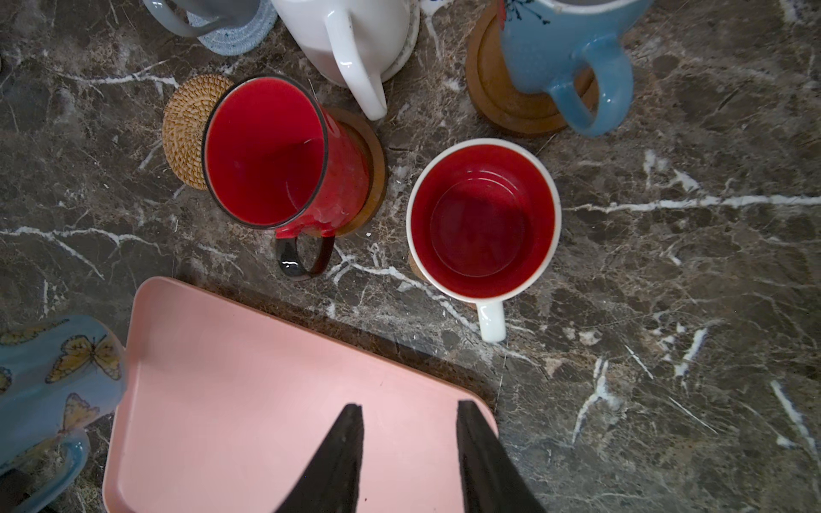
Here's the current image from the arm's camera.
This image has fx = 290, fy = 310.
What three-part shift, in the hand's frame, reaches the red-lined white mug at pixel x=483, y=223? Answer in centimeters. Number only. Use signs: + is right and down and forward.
(+6.2, -0.4, +15.7)

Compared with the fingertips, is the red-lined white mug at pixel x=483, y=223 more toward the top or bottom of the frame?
top

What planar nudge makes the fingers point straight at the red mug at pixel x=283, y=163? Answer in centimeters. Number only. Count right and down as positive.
(-10.8, -4.1)

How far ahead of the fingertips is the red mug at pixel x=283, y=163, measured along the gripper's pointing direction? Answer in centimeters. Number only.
19.8

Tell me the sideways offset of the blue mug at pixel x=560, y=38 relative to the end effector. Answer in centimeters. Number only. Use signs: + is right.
+7.5

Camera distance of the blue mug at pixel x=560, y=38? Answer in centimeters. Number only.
14.0

